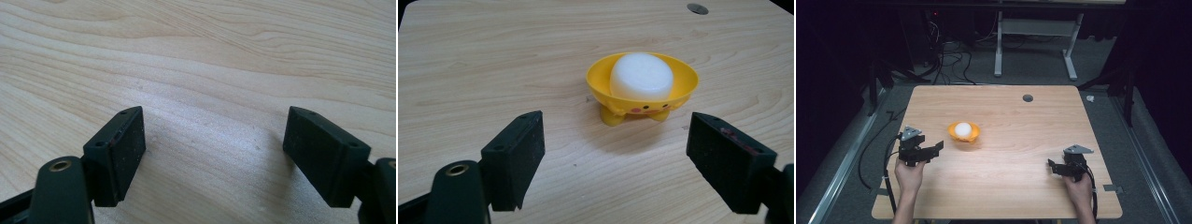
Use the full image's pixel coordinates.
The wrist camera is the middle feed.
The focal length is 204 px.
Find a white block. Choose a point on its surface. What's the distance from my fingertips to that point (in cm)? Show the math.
Where the fingertips would meet: pixel (613, 125), depth: about 11.4 cm
White block: pixel (641, 76), depth: about 20.4 cm
Ahead = object depth - fingertip depth = 20.4 - 11.4 = 9.0 cm
Right of the fingertips: about 3.6 cm
Down from the fingertips: about -4.4 cm
Distance = sqrt(ahead^2 + right^2 + down^2) = sqrt(9.0^2 + 3.6^2 + (-4.4)^2) = 10.6 cm
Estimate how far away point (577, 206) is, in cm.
18.5
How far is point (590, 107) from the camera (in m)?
0.253
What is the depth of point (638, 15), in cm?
40.4
